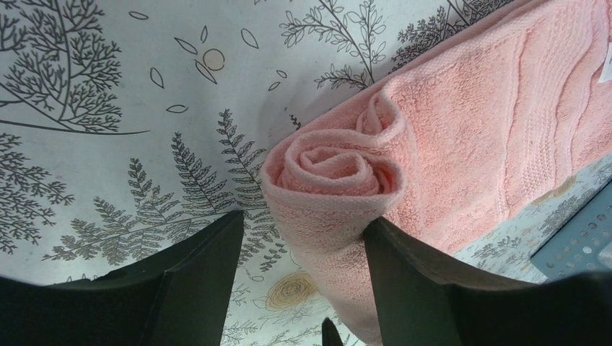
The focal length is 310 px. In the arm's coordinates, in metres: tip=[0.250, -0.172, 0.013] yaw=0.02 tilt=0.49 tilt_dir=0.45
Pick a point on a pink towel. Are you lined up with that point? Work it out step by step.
Pink towel: at (470, 132)
Going straight down, the gripper lands at: (301, 216)
Error right in the picture ≈ 0.102 m
Error up in the picture ≈ 0.021 m
Picture right, in the arm's axes = (cos(yaw), sin(yaw)) = (cos(0.02), sin(0.02)) = (1.000, 0.020)
Picture up, in the arm's axes = (-sin(yaw), cos(yaw)) = (-0.020, 1.000)
Move = error right × picture right + error up × picture up = 0.102 × (1.000, 0.020) + 0.021 × (-0.020, 1.000) = (0.102, 0.023) m
Target = tip + move = (0.250, -0.172) + (0.102, 0.023) = (0.352, -0.149) m
Length of the move = √(0.102² + 0.023²) = 0.105 m
Lined up (within 0.02 m)? 0.105 ≥ 0.02, so no
